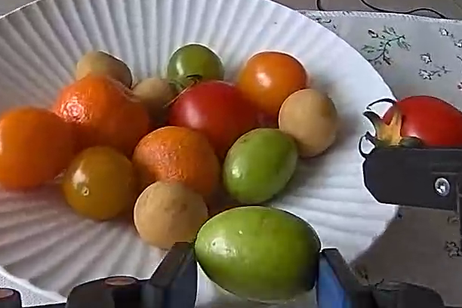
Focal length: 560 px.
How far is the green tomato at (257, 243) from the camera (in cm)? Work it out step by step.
Real size ≈ 2.4 cm
Edge pixels: (250, 299), (262, 207)
Size in pixels = √((262 − 250)² + (299 − 207)²) = 93 px
Distance from the camera = focal length × real size ÷ size in pixels = 560 × 2.4 ÷ 93 = 14.5 cm
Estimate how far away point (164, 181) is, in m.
0.211
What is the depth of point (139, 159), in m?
0.216
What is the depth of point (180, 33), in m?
0.299
